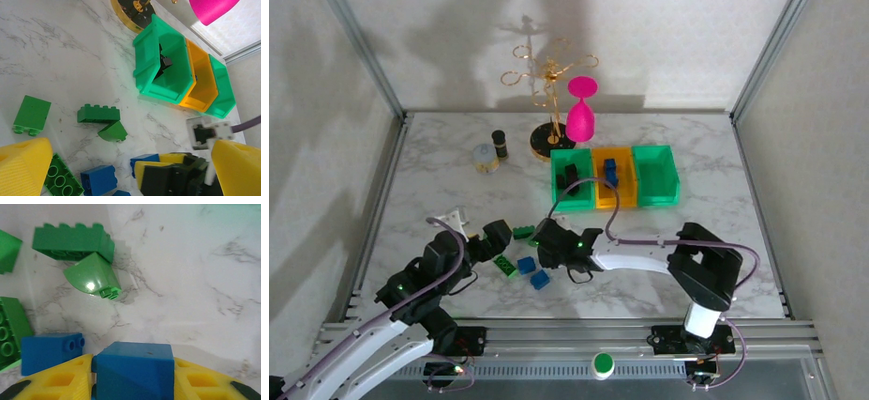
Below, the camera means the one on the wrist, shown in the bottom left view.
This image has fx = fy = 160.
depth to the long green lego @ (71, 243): 0.127 m.
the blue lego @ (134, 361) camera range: 0.075 m.
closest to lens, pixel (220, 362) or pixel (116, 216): Pixel (220, 362).
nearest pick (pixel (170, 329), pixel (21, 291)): Pixel (170, 329).
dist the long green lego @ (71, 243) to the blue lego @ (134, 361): 0.104 m.
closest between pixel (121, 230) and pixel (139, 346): Pixel (139, 346).
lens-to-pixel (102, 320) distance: 0.150 m.
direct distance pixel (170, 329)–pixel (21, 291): 0.162 m.
